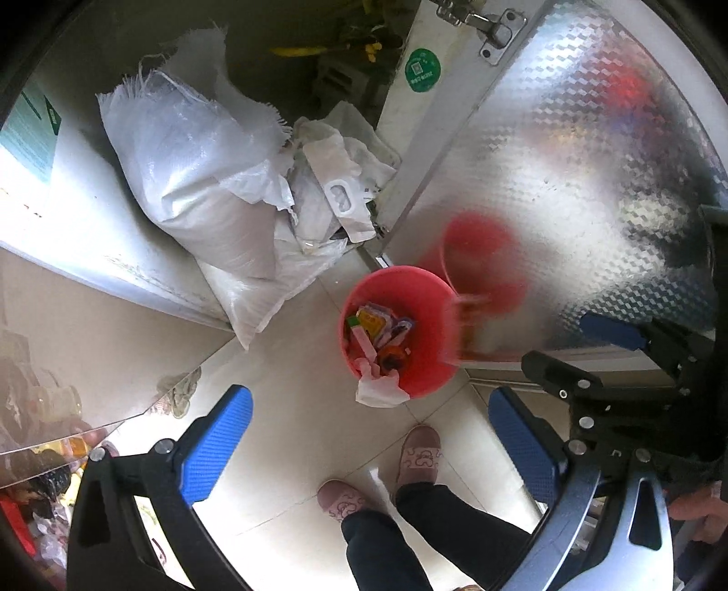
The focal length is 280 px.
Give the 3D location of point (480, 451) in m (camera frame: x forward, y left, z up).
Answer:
(0.662, -0.319, -0.415)

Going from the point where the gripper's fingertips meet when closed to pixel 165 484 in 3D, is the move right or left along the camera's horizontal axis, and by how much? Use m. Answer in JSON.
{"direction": "left", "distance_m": 0.054}

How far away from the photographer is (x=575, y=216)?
19.3 centimetres

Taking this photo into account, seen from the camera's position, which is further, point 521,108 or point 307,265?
point 307,265

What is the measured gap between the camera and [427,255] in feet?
1.537

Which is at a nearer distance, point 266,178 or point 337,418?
point 266,178

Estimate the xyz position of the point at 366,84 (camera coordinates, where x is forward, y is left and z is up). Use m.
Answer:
(0.305, 0.002, 0.316)

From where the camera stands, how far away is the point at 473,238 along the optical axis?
0.343 m

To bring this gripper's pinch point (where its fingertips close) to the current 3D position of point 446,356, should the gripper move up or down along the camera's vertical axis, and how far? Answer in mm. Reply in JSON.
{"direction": "down", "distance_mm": 61}

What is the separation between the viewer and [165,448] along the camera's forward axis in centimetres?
6.0

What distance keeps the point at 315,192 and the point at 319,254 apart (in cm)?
13.6

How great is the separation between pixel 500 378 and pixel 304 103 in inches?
23.92

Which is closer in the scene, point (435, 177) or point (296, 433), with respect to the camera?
point (435, 177)

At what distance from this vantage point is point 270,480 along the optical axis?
1.840 ft

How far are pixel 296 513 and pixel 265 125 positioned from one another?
802mm

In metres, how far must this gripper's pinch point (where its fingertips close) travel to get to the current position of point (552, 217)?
0.234

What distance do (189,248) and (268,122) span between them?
0.715ft

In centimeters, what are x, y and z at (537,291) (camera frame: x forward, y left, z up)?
(29.3, -20.7, 1.7)

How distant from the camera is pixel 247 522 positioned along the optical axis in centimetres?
52.1

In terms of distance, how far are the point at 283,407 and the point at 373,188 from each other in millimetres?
510

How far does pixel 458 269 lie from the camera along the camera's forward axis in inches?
16.36

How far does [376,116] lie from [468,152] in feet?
0.577

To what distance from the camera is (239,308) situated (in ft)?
1.582

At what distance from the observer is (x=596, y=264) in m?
0.198

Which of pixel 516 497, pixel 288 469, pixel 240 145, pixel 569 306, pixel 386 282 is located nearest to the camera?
pixel 240 145

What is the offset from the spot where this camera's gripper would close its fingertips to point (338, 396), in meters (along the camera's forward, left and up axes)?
(0.497, 0.068, -0.182)

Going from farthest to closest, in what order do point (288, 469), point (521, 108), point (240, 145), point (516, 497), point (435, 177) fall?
point (516, 497) → point (288, 469) → point (435, 177) → point (240, 145) → point (521, 108)
